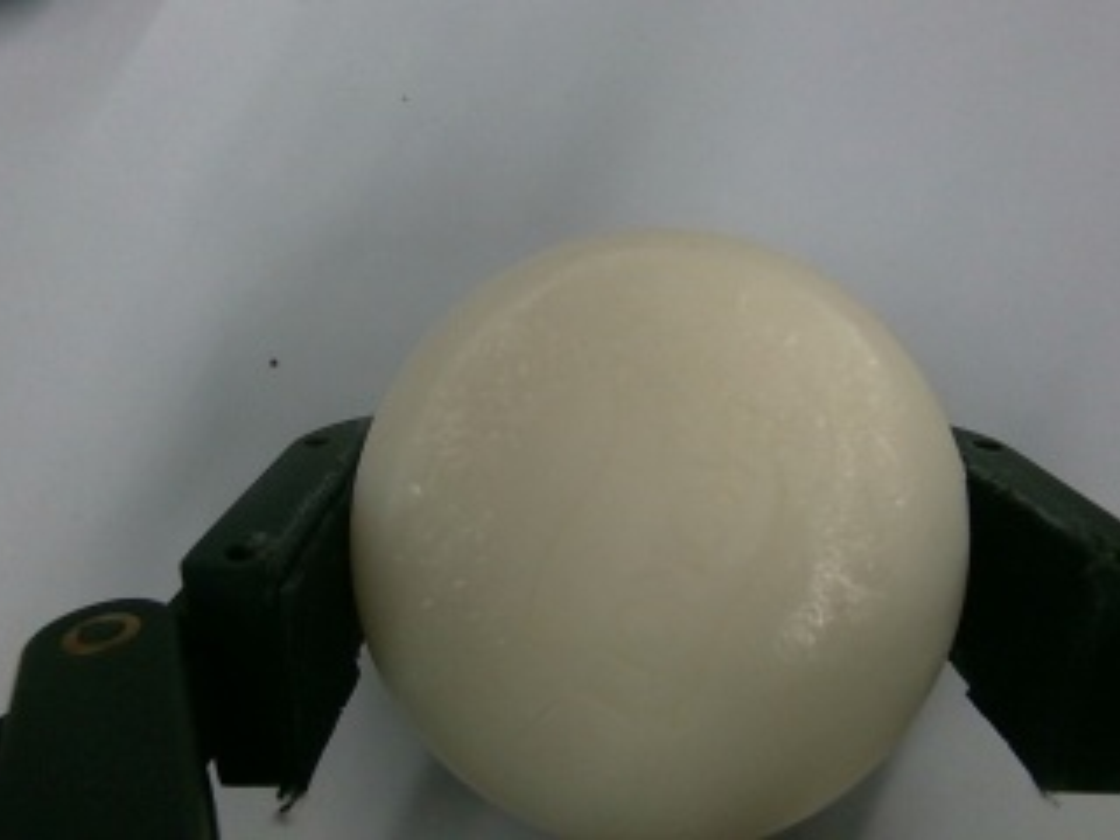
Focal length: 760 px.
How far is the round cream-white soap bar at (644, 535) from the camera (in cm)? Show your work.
Physical size ~ 5.8 cm
Endpoints: (355, 535), (964, 535)
Size in the image = 964 - 355 = 609 px
Distance from the camera = focal length * physical size / size in the image = 760 * 5.8 / 609 = 7.2 cm
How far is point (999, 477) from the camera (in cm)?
7.9
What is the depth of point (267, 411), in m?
0.12
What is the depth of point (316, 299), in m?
0.12
